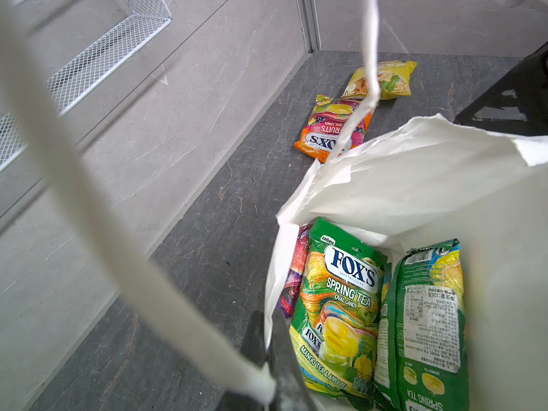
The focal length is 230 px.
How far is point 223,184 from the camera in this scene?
520mm

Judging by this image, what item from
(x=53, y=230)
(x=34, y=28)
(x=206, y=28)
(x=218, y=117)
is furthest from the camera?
(x=218, y=117)

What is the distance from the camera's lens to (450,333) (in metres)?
0.164

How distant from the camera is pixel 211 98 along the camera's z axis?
50.5 centimetres

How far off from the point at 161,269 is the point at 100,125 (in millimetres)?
269

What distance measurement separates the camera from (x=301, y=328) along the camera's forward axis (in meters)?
0.200

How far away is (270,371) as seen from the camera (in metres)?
0.065

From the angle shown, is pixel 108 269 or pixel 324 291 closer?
pixel 324 291

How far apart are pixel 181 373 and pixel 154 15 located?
0.490m

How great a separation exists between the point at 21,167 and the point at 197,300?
12.56 inches

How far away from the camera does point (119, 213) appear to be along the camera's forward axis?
0.443m

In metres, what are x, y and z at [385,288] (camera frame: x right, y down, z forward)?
(0.104, 0.072, 0.221)

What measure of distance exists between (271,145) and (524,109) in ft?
1.331

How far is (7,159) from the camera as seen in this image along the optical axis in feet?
0.740

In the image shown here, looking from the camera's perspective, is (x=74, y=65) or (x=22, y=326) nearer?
(x=74, y=65)

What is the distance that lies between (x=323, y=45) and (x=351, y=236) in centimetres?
67.0

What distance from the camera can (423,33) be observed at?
538mm

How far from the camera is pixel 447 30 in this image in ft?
1.671

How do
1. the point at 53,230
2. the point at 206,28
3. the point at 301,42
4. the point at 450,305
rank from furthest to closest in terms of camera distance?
the point at 301,42 → the point at 206,28 → the point at 53,230 → the point at 450,305

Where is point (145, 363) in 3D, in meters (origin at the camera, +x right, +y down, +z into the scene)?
(-0.212, 0.242, 0.384)

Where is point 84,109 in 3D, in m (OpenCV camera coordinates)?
(-0.298, -0.141, 0.346)

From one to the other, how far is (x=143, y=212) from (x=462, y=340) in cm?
51.5

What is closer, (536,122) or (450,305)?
(450,305)
